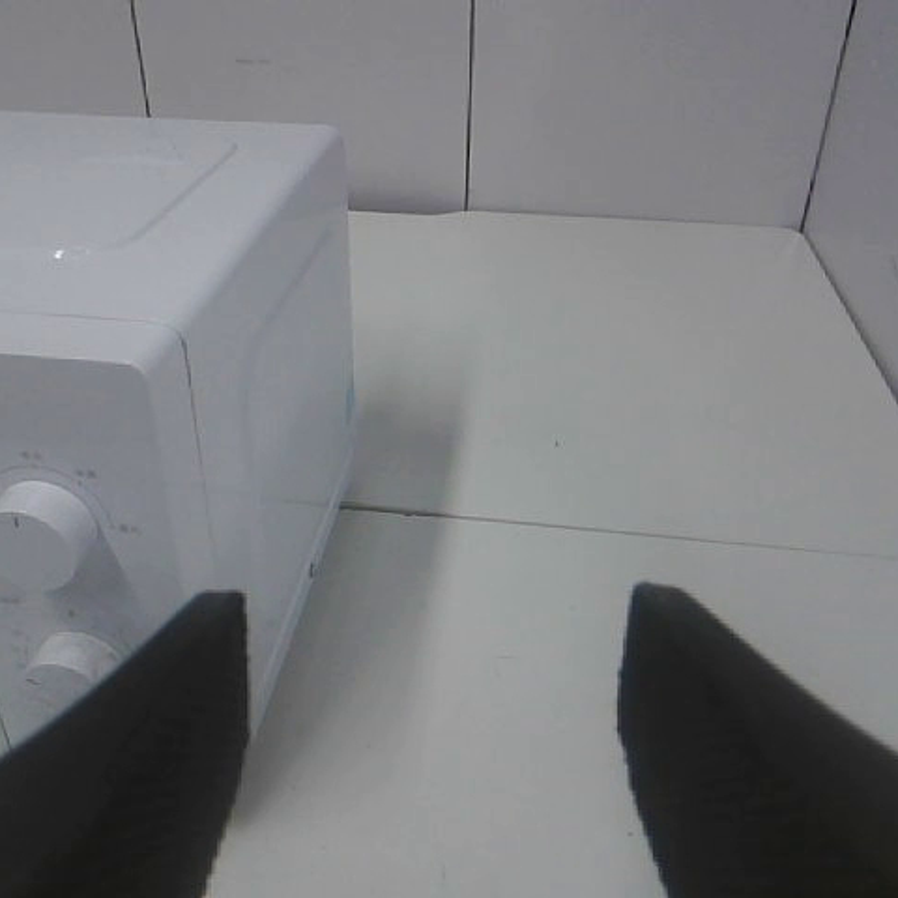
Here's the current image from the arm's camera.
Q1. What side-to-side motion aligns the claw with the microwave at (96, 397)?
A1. 10.4 centimeters to the left

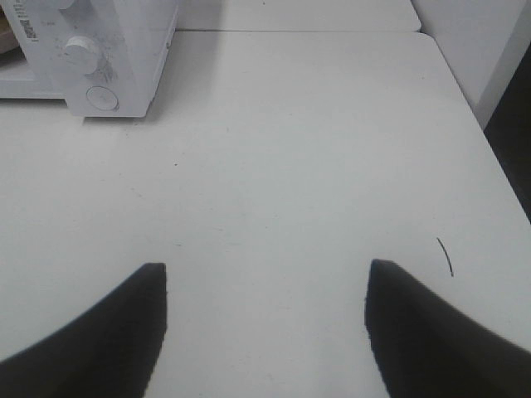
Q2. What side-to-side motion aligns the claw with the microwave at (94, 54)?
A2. 16.9 centimeters to the left

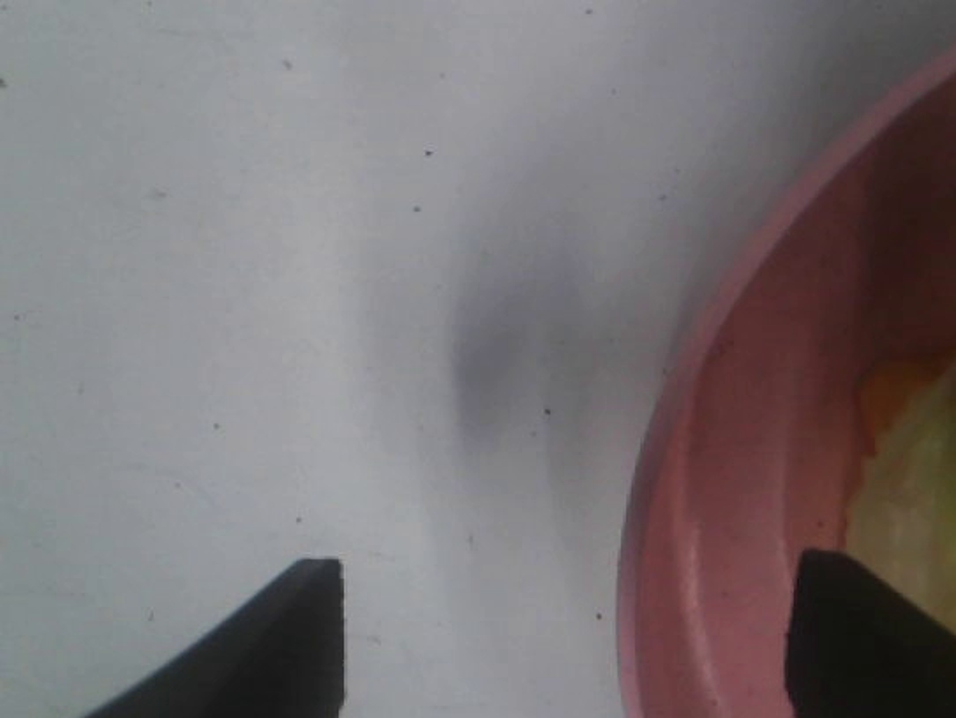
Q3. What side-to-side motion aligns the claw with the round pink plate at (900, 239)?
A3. 5.9 centimeters to the right

